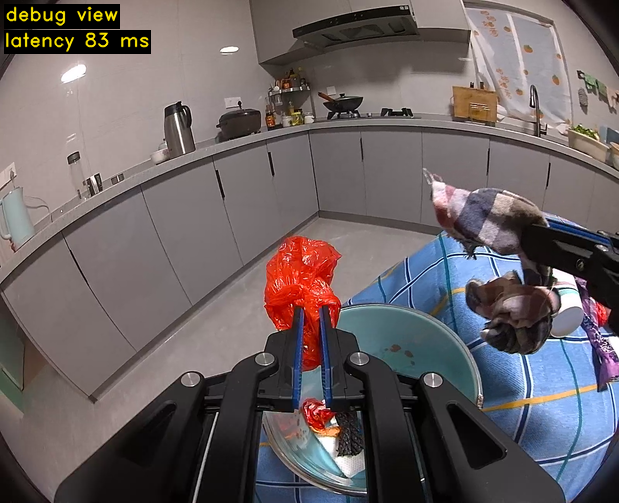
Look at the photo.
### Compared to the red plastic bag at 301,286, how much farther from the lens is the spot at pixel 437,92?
1.22 m.

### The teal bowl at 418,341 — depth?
0.27 m.

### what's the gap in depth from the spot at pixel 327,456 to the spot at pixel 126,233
0.48 m.

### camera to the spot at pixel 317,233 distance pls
1.76 m.

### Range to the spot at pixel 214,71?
1.34 m.

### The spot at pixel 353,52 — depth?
1.50 m.

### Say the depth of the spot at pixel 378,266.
1.33 m.

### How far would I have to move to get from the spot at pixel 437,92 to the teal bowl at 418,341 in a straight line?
1.96 m.

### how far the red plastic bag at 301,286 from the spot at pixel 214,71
2.03 m.

